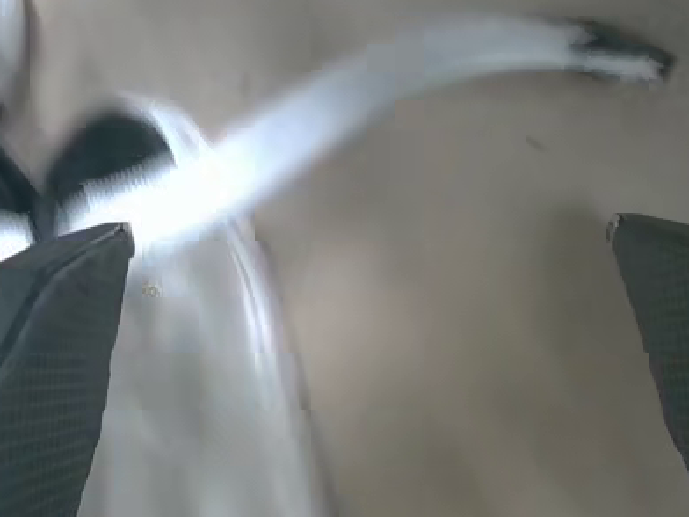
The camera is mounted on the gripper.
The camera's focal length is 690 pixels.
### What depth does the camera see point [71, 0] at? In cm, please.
~24.6 cm

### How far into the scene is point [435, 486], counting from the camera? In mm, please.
~127 mm

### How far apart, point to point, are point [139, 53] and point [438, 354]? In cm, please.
~14.1 cm

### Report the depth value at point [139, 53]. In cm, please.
~21.2 cm

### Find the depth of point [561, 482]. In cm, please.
~10.6 cm

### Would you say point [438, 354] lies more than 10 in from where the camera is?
no

